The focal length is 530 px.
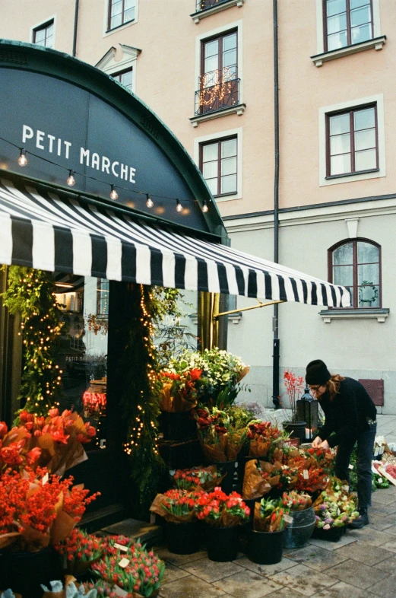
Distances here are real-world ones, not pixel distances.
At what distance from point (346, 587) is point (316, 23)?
13.2 m

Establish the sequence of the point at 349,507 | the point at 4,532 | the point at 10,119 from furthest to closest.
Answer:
the point at 349,507
the point at 10,119
the point at 4,532

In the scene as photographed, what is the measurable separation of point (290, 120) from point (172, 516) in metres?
11.5

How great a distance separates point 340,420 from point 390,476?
1.94 meters

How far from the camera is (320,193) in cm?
1297

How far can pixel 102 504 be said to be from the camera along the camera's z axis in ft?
16.2

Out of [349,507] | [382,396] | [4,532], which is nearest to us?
[4,532]

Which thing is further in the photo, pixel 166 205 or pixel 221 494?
pixel 166 205

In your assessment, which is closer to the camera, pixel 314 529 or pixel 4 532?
pixel 4 532

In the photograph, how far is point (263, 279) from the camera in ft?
14.4

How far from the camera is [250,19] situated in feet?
47.1

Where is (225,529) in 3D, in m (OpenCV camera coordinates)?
(0.22, 1.86, 4.27)

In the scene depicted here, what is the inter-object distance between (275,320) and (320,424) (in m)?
4.99

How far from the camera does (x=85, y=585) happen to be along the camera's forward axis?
2.96m

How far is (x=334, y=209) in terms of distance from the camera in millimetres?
12680

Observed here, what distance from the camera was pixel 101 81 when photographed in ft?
16.3

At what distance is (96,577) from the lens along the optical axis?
10.7ft

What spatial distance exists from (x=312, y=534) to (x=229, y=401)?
159cm

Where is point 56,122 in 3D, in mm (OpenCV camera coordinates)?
(-1212, -1515, 4527)

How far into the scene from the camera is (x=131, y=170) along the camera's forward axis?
528 cm

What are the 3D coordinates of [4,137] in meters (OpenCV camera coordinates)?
(-1.49, -1.25, 4.07)

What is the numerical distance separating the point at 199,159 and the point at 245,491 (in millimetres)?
11708

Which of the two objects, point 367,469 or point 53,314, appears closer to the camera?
point 53,314
